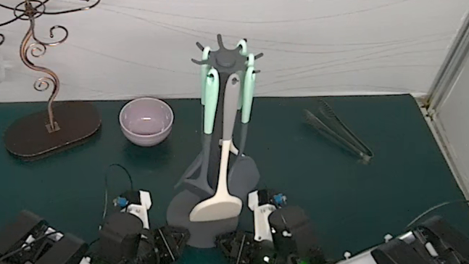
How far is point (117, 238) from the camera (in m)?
0.789
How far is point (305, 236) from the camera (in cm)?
78.8
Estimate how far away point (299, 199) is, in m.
0.899
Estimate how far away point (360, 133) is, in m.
1.173
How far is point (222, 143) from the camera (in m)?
0.787
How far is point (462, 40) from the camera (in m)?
1.122
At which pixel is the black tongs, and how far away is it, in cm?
(321, 117), 122.1 cm
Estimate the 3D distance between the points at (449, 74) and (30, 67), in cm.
91.1
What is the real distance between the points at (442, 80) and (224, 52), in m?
0.715
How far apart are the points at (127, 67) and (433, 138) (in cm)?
70.9
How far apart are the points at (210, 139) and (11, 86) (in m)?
0.474
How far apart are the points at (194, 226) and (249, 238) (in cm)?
15.3
